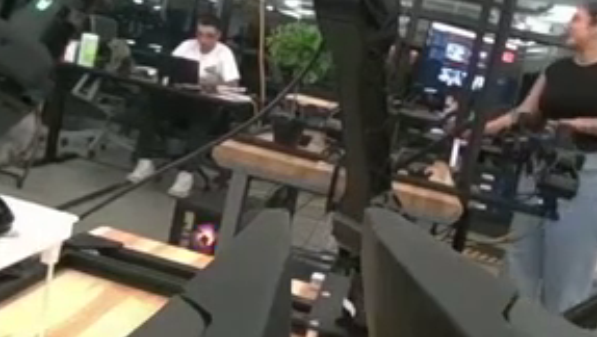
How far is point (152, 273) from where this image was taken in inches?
32.05

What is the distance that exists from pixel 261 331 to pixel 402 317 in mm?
25

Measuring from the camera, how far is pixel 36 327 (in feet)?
2.114

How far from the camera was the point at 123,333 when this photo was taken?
0.676 m

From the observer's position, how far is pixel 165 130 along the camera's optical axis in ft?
13.986

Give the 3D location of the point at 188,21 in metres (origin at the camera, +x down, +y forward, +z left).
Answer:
(-0.962, 4.337, 0.726)

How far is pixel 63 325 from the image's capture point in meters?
0.661

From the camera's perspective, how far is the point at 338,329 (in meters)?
0.772

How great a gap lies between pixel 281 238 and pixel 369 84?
0.548 m

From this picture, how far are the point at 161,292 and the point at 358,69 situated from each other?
1.183 feet

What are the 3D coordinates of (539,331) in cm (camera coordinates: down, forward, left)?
(1.6, 6.8, -2.4)

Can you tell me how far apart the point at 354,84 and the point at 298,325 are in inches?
11.87

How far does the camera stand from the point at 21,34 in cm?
42.9

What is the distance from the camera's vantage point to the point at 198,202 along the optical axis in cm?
268.2

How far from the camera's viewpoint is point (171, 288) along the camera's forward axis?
0.793 meters

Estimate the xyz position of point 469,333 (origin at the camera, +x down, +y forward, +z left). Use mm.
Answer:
(16, 68, -17)

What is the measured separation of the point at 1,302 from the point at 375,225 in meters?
0.672
